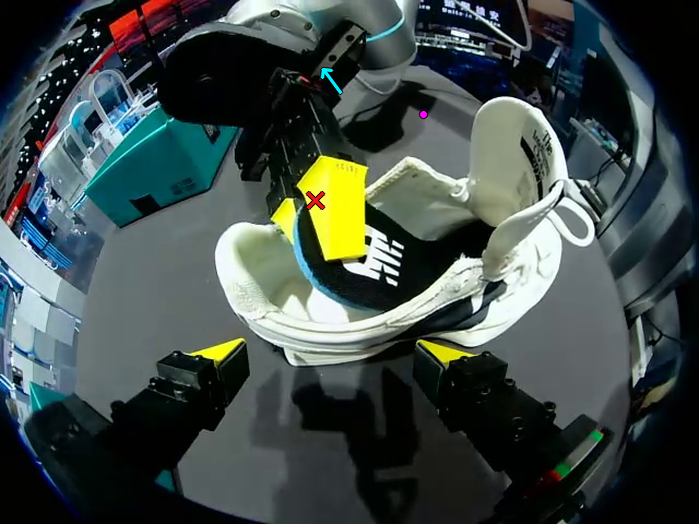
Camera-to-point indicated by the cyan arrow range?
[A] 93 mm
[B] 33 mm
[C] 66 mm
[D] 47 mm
[A] 93 mm
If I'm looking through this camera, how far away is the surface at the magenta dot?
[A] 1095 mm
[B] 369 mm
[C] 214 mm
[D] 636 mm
[B] 369 mm
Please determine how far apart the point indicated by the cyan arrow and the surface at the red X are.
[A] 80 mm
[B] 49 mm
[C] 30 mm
[A] 80 mm
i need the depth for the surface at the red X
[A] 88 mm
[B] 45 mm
[A] 88 mm
